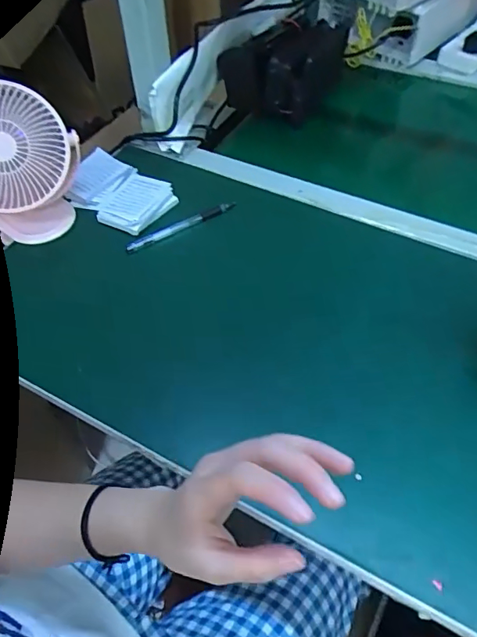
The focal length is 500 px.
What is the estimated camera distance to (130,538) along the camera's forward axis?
13.85 inches

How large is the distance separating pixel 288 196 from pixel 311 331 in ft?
0.640

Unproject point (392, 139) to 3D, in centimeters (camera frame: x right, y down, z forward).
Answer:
(32.7, -37.8, 106.5)

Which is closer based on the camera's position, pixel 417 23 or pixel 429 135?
pixel 417 23

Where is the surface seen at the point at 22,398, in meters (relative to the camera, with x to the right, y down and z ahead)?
(-0.452, 0.168, 1.053)

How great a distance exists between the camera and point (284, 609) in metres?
0.557

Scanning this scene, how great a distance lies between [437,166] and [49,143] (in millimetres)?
883

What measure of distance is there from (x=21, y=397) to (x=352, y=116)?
0.864m

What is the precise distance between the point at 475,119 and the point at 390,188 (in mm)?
279

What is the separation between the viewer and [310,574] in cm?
59.3

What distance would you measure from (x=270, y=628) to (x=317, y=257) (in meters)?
0.449

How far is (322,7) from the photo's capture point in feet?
3.207

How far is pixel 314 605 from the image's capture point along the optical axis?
0.570 metres

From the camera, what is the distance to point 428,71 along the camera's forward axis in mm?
960

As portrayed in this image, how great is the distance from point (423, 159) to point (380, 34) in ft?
1.061

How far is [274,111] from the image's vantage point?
2.750ft

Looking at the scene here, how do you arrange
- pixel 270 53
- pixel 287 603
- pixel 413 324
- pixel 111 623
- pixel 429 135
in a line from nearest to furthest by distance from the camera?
pixel 111 623 → pixel 287 603 → pixel 413 324 → pixel 270 53 → pixel 429 135

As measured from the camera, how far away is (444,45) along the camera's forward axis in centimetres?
96.2

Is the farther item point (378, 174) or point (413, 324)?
point (378, 174)

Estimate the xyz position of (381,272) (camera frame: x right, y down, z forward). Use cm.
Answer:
(18.8, -6.0, 65.8)

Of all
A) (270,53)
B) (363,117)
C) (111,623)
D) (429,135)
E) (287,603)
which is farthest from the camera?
(429,135)

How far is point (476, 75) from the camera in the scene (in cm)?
93.7
